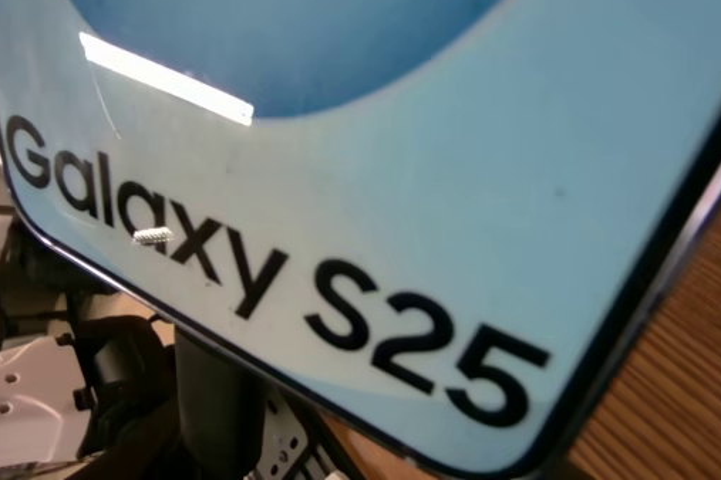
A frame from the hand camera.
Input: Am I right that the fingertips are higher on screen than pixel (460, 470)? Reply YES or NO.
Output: YES
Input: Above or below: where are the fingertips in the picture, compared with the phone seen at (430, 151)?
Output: below
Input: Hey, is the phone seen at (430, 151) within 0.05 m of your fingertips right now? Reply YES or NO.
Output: NO
